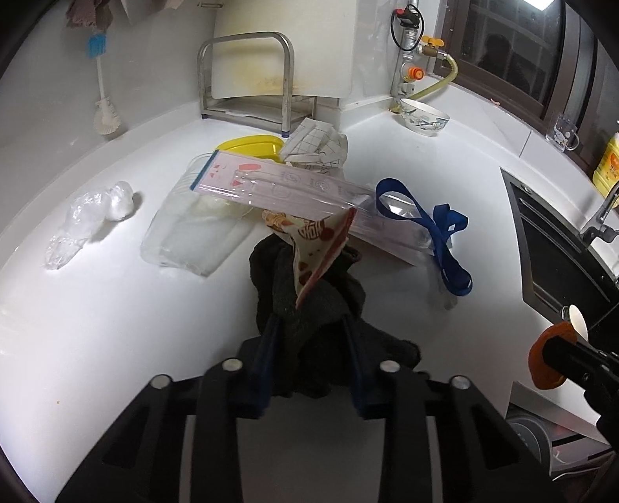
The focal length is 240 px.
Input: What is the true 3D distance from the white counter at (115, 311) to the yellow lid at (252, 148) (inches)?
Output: 6.8 in
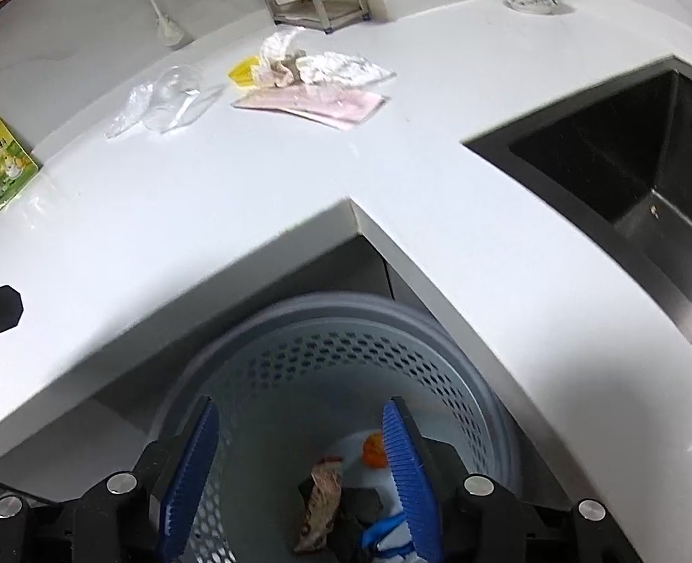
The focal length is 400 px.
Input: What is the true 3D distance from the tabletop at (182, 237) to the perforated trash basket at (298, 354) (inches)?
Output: 5.5 in
